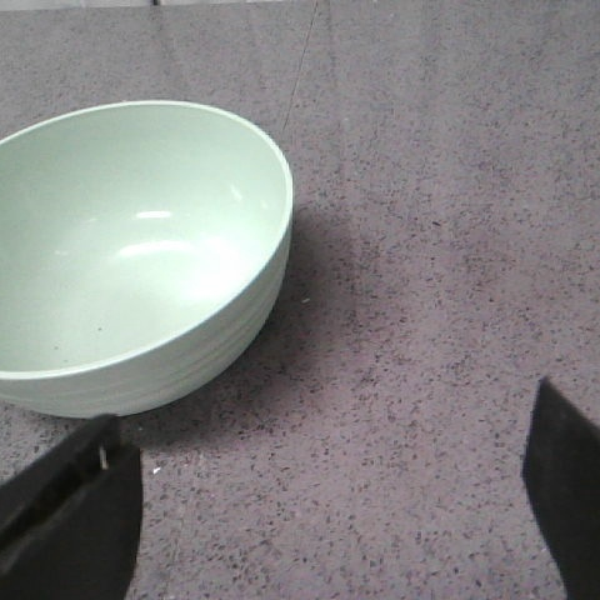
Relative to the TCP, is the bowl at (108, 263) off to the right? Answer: No
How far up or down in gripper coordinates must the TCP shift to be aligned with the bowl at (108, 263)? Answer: Down 54 mm
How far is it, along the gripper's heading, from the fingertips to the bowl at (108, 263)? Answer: Approx. 274 mm
